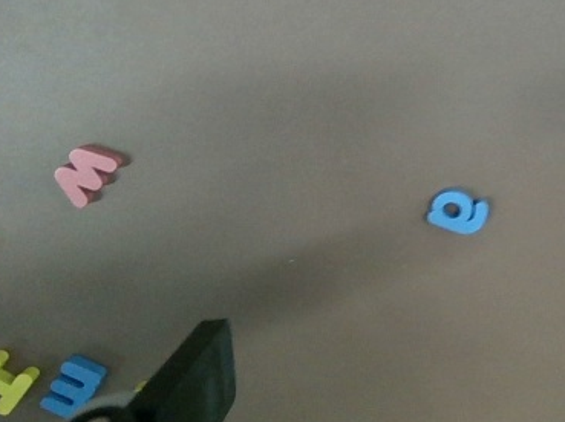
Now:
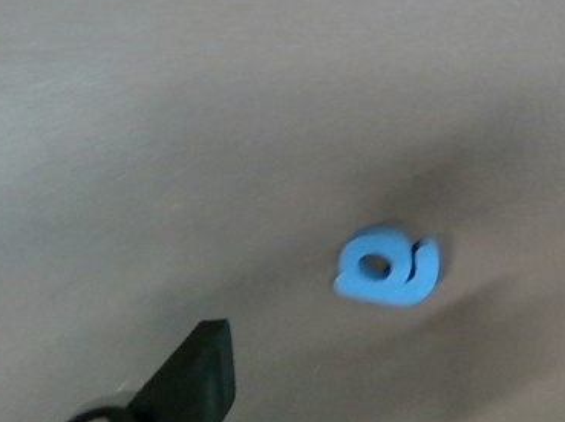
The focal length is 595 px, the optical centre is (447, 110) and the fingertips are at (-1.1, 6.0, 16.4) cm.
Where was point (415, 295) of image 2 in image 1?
[472, 229]
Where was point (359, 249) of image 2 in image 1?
[444, 199]
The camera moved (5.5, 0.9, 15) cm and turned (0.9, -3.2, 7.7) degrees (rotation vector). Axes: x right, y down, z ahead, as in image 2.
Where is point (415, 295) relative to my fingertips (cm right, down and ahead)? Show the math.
In image 1: (472, 229)
Lens distortion: small
Without the rotation = (472, 229) rotated by (-0.9, 3.2, -7.7) degrees = (522, 233)
Disparity in x = 522 - 415 = 107 px
Pixels from centre = 522 - 447 = 75 px
Depth = (focal length * move right - pixels from centre * move ahead) / disparity = (595 * 5.5 - 75 * 15) / 107 = (3272.5 - 1125) / 107 = 2147.5 / 107 = 20.1 cm
Right of the camera = (x - centre x) * depth / focal length = (415 - 447) * 20.1 / 595 = -1.1 cm
Down from the camera = (y - centre y) * depth / focal length = (295 - 110) * 20.1 / 595 = 6.2 cm
Offset = (right, down, depth) - fingertips = (-1.1, 6.2, 20.1) - (-1.1, 6.0, 16.4) = (0.0, 0.2, 3.7) cm
Would closing now pinch that exact spot? no
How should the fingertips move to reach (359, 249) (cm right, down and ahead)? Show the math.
In image 1: (444, 199)
Lens distortion: small
Without the rotation = (444, 199) rotated by (-0.9, 3.2, -7.7) degrees = (490, 206)
Disparity in x = 490 - 359 = 131 px
Pixels from centre = 490 - 447 = 43 px
Depth = (focal length * move right - pixels from centre * move ahead) / disparity = (595 * 5.5 - 43 * 15) / 131 = (3272.5 - 645) / 131 = 2627.5 / 131 = 20.1 cm
Right of the camera = (x - centre x) * depth / focal length = (359 - 447) * 20.1 / 595 = -3.0 cm
Down from the camera = (y - centre y) * depth / focal length = (249 - 110) * 20.1 / 595 = 4.7 cm
Offset = (right, down, depth) - fingertips = (-3.0, 4.7, 20.1) - (-1.1, 6.0, 16.4) = (-1.9, -1.3, 3.7) cm
Would closing now pinch that exact spot? no
